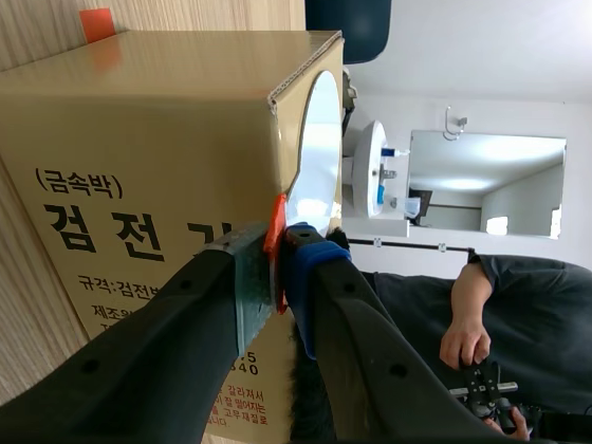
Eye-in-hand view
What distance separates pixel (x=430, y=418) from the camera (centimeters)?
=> 5 cm.
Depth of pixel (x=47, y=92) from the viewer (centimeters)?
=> 13 cm.
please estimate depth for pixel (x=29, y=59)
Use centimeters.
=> 16 cm.
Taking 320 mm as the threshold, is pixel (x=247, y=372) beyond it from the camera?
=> Nope.
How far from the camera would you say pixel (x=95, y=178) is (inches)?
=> 5 in.
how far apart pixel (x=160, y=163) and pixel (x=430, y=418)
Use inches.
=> 4 in.
